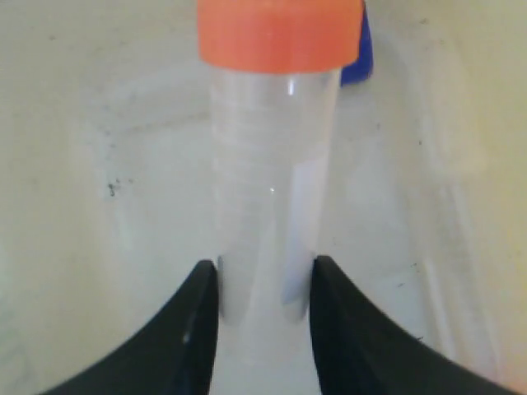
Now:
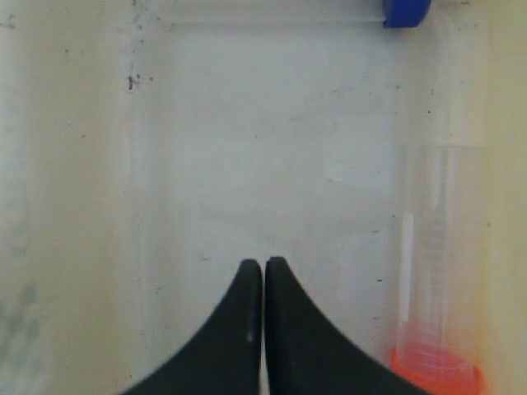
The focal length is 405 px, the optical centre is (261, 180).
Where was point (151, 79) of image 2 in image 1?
[130, 181]
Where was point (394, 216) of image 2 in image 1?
[416, 261]
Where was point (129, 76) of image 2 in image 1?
[109, 184]
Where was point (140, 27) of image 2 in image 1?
[108, 134]
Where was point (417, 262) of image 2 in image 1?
[458, 307]
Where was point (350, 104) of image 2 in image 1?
[334, 155]
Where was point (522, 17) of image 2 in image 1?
[491, 19]
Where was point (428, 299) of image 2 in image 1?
[482, 346]
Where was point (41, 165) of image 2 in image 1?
[30, 304]
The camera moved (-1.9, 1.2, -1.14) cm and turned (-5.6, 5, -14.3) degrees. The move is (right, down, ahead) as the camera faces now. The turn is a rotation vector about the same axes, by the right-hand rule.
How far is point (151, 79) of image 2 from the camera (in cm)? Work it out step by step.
Match in image 1: (130, 181)
Lens distortion: small
Corrected for the turn = (130, 181) rotated by (5.6, -5, 14.3) degrees = (98, 103)
Shift in x = 98 - 151 = -53 px
Pixels from centre = 98 - 261 = -163 px
Depth = (focal length * move right - pixels from centre * move ahead) / shift = (405 * (-1.9) - (-163) * (-1.14)) / (-53) = (-769.5 - 185.82) / (-53) = -955.32 / (-53) = 18.0 cm
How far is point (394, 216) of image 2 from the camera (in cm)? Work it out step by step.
Match in image 1: (416, 261)
Lens distortion: small
Corrected for the turn = (416, 261) rotated by (5.6, -5, 14.3) degrees = (356, 249)
Shift in x = 356 - 394 = -38 px
Pixels from centre = 356 - 261 = 95 px
Depth = (focal length * move right - pixels from centre * move ahead) / shift = (405 * (-1.9) - 95 * (-1.14)) / (-38) = (-769.5 - (-108.3)) / (-38) = -661.2 / (-38) = 17.4 cm
